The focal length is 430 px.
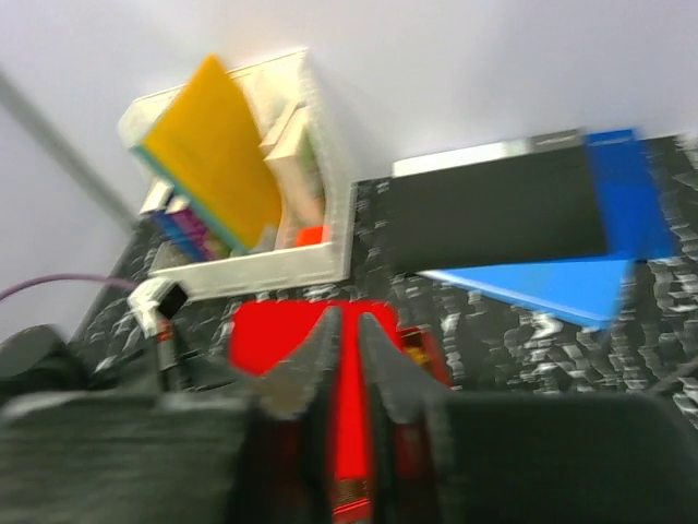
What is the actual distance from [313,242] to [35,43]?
22.91 inches

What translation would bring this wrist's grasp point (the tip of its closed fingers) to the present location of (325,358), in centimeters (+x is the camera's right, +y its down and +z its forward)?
(-0.5, 0.2, -4.8)

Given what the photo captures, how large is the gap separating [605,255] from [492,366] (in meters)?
0.231

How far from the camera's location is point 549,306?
57.5cm

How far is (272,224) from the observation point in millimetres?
724

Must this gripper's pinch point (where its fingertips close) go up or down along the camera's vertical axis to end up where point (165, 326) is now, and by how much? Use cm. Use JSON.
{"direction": "down", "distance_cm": 4.0}

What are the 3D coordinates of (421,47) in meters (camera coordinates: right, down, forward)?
(0.103, -0.331, 0.642)

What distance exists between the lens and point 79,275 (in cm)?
89.4

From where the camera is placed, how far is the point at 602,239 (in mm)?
605

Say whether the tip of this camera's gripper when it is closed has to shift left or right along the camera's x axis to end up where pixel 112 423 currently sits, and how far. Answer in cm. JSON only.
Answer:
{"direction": "left", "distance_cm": 1.7}

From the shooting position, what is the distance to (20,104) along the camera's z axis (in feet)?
2.607

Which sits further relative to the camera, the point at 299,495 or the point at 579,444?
the point at 299,495

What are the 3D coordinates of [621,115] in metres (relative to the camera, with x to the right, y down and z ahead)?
(0.433, -0.245, 0.684)

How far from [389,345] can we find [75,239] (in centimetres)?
100.4

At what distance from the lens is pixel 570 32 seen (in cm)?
59.7

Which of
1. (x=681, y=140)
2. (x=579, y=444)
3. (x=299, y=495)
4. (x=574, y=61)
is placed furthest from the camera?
(x=681, y=140)

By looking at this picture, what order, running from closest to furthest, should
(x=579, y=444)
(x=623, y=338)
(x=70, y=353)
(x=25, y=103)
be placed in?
(x=579, y=444) → (x=70, y=353) → (x=623, y=338) → (x=25, y=103)

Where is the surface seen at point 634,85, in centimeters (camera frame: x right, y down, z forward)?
(42.9, -27.6, 64.4)

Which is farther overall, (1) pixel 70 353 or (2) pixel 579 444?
(1) pixel 70 353

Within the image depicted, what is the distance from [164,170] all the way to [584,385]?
594 millimetres

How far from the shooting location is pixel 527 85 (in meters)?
0.667

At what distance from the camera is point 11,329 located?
774 mm

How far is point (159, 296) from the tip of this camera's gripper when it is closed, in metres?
0.353

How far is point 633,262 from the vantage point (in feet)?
1.902

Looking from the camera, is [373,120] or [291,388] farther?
[373,120]

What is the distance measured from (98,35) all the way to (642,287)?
2.962ft

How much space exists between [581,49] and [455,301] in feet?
1.345
